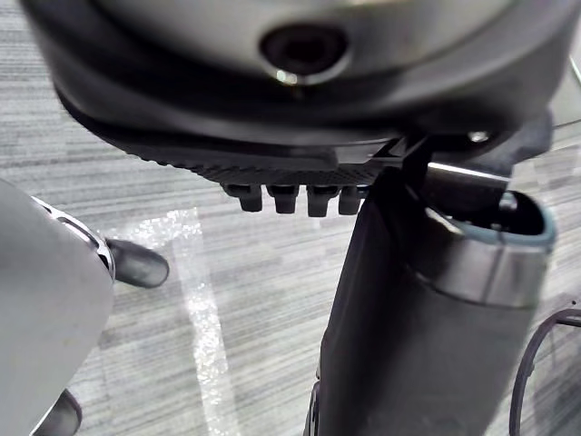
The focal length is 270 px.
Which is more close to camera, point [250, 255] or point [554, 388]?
point [250, 255]
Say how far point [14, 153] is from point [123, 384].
0.458 m
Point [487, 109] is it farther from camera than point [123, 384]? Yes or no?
no
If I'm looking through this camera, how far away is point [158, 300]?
0.534 m
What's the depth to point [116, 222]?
0.514 m
